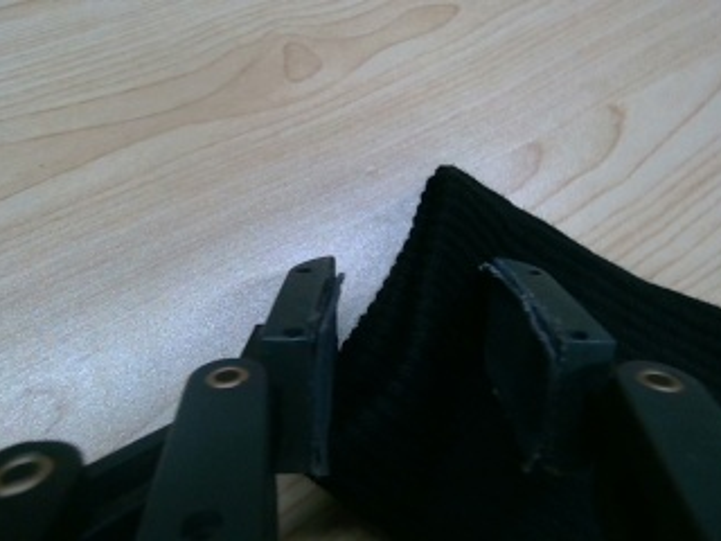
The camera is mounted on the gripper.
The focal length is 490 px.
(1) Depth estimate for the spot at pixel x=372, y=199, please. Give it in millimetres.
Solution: Looks like 127 millimetres.
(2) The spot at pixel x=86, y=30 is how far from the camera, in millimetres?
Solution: About 139 millimetres from the camera.
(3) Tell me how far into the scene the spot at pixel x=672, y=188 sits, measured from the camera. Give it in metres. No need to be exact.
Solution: The spot at pixel x=672, y=188 sits about 0.14 metres away.
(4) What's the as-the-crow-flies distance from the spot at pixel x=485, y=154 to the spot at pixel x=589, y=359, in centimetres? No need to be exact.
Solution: About 8 centimetres.
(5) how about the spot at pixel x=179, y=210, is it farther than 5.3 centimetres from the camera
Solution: Yes.
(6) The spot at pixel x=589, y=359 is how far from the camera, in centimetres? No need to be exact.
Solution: Around 7 centimetres.
